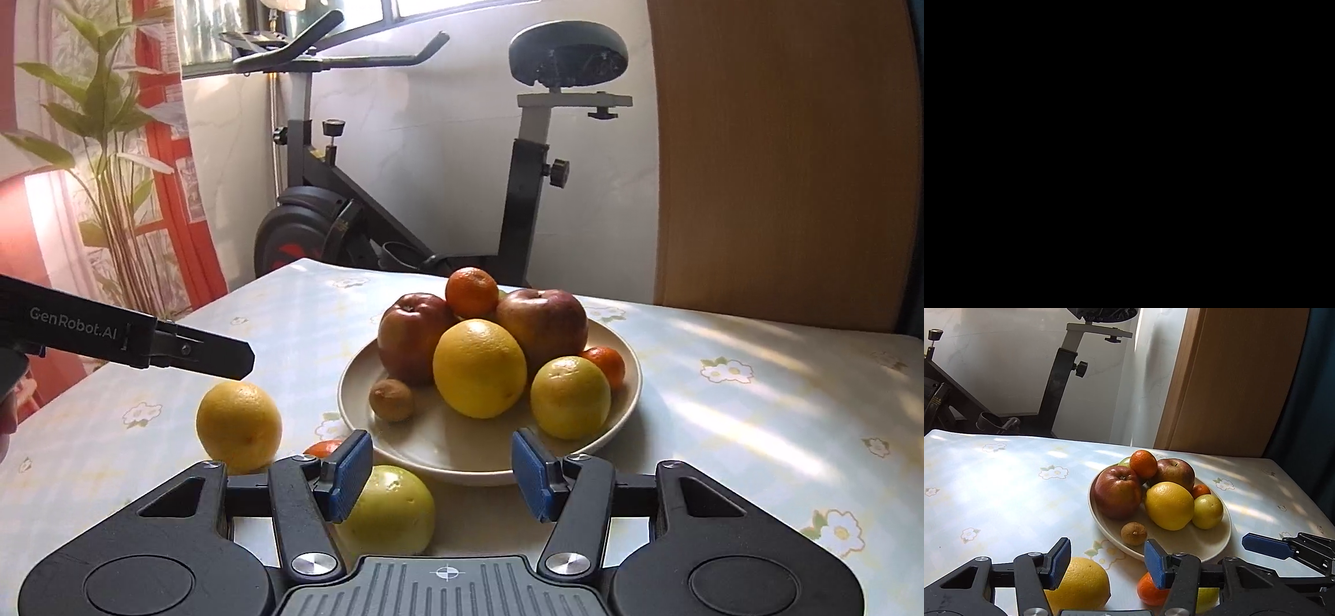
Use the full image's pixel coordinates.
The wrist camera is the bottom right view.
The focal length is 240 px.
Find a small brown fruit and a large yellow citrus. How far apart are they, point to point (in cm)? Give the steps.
Small brown fruit: pixel (1134, 533), depth ≈ 25.4 cm
Large yellow citrus: pixel (1170, 505), depth ≈ 26.6 cm
Offset in the image plane ≈ 5.2 cm
Depth offset = 26.6 - 25.4 = 1.2 cm
Straight-line distance = √(offset in the image plane² + depth offset²) = √(5.2² + 1.2²) = 5.3 cm
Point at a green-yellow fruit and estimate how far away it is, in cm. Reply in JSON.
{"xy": [1207, 598], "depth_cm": 19.0}
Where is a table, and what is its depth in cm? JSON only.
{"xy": [982, 494], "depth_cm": 30.2}
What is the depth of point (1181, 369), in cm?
44.1
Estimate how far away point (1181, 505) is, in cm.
26.5
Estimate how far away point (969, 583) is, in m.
0.079
